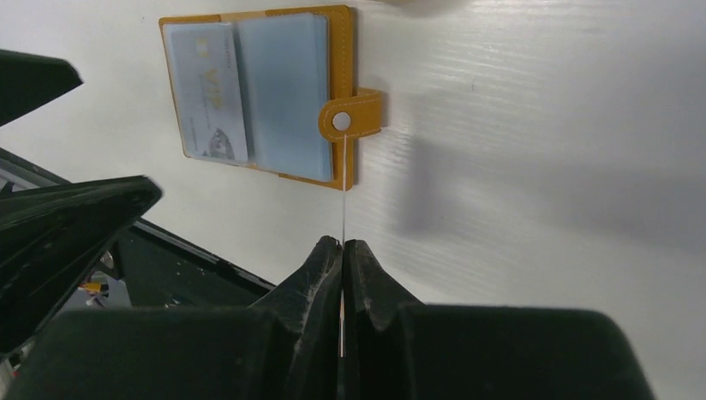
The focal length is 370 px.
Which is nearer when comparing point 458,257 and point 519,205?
point 519,205

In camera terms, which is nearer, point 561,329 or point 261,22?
point 561,329

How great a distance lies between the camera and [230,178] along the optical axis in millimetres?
292

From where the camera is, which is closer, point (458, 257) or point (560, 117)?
point (560, 117)

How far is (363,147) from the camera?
0.221 m

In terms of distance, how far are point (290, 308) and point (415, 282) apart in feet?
0.565

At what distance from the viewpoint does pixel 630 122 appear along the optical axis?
153 millimetres

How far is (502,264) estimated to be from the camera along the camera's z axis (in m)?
0.203

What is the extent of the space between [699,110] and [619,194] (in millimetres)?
41

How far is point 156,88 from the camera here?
0.981 ft

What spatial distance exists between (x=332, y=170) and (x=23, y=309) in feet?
0.512

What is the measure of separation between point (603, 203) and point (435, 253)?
90mm

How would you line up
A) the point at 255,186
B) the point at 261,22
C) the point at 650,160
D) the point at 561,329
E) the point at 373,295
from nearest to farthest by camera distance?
the point at 561,329 → the point at 373,295 → the point at 650,160 → the point at 261,22 → the point at 255,186

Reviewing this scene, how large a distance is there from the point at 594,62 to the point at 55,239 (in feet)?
0.729

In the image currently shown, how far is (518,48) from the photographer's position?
0.534 ft

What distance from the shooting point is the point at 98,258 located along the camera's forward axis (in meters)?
0.152

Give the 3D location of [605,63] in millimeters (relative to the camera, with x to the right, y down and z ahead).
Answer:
(103, -55, 150)

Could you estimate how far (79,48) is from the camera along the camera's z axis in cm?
33.3

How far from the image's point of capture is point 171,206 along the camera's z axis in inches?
13.80

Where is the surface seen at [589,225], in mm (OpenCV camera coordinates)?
(112, 12, 174)

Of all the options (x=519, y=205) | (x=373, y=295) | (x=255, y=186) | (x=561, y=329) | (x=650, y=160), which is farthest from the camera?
(x=255, y=186)

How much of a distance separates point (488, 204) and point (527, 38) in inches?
3.19

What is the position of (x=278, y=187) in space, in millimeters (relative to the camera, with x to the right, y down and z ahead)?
(-54, -9, 269)
